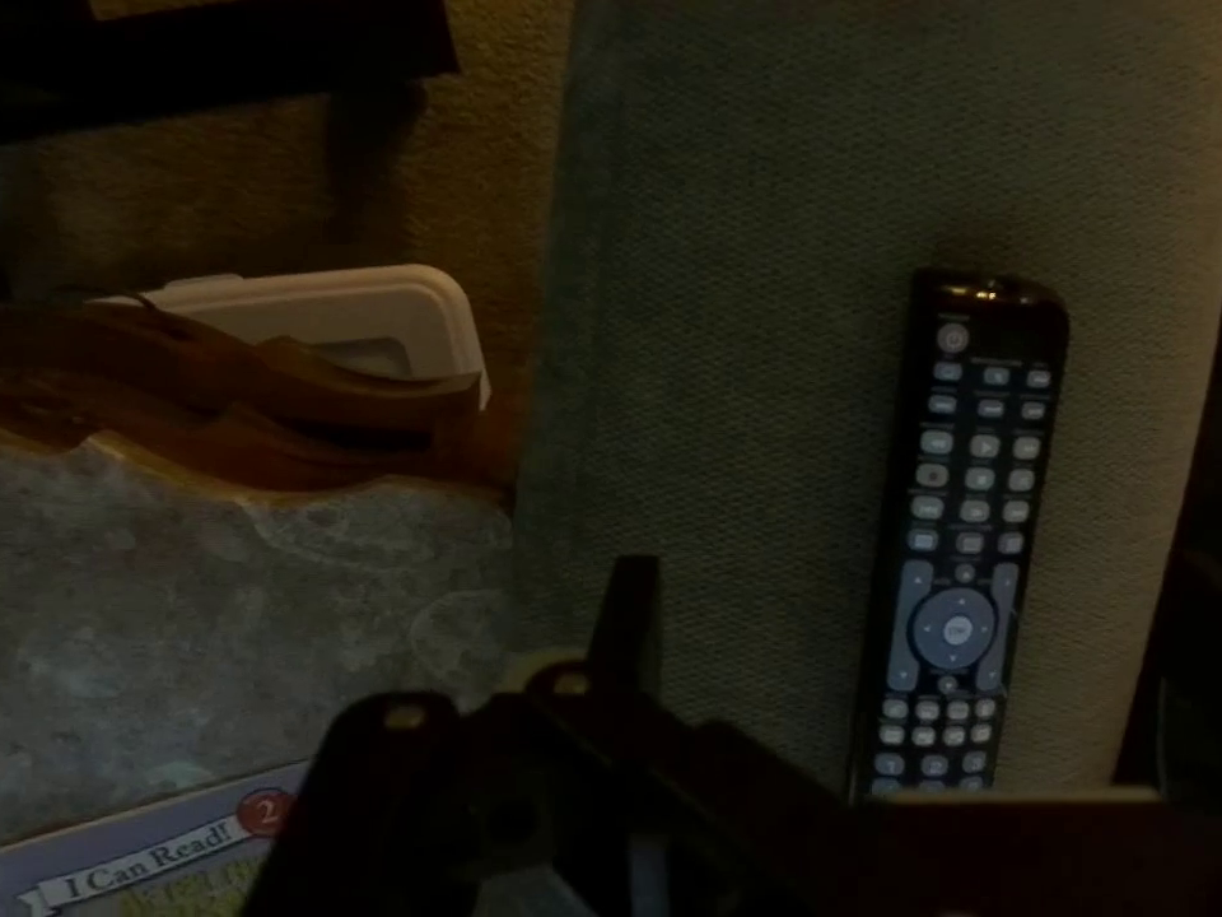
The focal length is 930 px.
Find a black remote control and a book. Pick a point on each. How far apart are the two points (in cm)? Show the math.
Black remote control: pixel (987, 333), depth ≈ 26.1 cm
Book: pixel (161, 861), depth ≈ 42.9 cm
Gap across the image ≈ 40.1 cm
Depth gap = 42.9 - 26.1 = 16.8 cm
Distance = sqrt(gap across the image^2 + depth gap^2) = sqrt(40.1^2 + 16.8^2) = 43.5 cm
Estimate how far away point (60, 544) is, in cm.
39.3
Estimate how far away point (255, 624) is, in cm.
41.4
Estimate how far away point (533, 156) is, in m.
0.945
